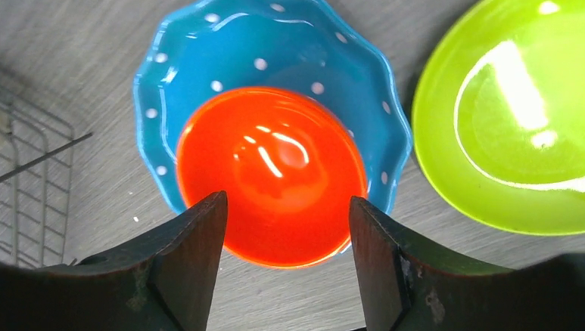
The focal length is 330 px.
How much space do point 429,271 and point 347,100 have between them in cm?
15.9

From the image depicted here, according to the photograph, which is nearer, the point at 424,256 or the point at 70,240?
the point at 424,256

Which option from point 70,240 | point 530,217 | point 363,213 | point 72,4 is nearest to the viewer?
point 363,213

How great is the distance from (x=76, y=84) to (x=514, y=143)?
333 mm

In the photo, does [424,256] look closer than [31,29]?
Yes

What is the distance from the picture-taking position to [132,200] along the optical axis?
313 mm

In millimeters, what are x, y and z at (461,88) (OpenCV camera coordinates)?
(98, -45, 190)

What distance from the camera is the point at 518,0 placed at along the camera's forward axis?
0.161m

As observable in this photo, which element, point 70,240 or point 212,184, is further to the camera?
point 70,240

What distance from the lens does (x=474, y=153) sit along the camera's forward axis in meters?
0.204

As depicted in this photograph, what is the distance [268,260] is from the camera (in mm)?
204

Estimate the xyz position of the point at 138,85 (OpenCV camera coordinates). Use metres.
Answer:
(-0.109, -0.057, 0.230)

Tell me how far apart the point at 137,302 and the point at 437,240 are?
22.5cm

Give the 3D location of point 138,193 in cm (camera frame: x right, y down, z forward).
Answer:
(-14.6, 2.7, 30.7)

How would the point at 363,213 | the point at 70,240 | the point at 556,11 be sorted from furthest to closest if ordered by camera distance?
the point at 70,240, the point at 556,11, the point at 363,213

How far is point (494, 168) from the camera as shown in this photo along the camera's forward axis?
0.204 m

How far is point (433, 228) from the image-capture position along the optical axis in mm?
238

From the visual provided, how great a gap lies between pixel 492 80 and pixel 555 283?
183mm

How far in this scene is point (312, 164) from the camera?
19.7 cm

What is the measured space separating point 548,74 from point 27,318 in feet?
0.770

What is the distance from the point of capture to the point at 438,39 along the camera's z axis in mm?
190

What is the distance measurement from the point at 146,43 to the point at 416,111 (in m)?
0.198

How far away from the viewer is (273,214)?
8.42 inches
